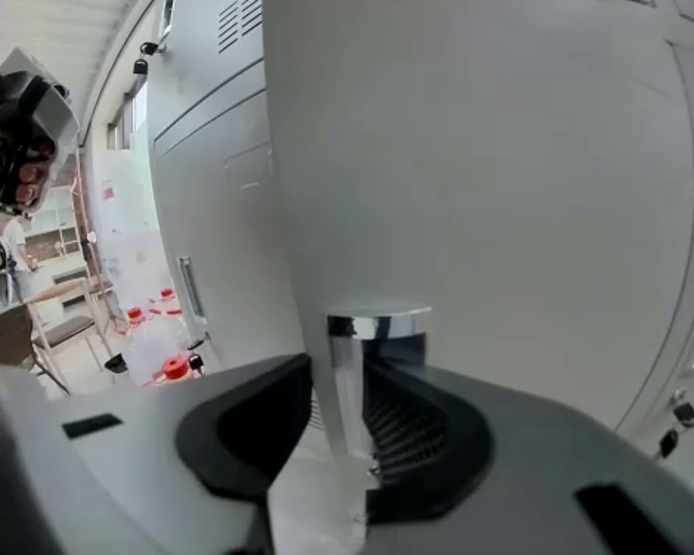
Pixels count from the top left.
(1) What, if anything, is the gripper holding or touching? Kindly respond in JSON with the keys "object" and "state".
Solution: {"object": "shiny metallic handle on a pale grey cabinet door", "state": "between or very close to the fingertips; firm contact is not clear"}
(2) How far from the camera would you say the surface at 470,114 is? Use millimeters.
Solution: 77 mm
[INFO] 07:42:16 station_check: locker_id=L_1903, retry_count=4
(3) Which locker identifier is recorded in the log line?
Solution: L_1903
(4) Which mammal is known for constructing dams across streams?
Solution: The beaver
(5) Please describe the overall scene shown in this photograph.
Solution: A wrist-mounted or hand-held gripper with black fingertips is positioned in front of pale grey metal cabinets. To the left, a bright room is visible with a wooden-framed chair, clear containers with red caps and a partly visible person in the background.
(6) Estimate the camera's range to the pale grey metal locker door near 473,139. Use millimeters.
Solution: 81 mm
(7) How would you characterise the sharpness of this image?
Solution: Rather soft and slightly blurred
